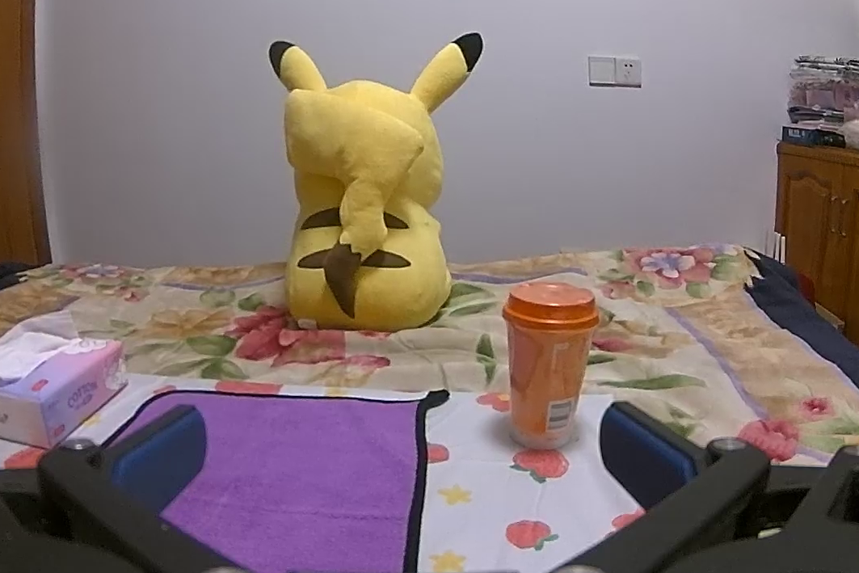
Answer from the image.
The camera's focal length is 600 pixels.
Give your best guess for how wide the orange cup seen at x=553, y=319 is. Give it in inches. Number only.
2.5
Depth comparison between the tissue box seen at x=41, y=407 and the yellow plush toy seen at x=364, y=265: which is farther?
yellow plush toy
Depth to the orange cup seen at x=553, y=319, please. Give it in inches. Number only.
18.1
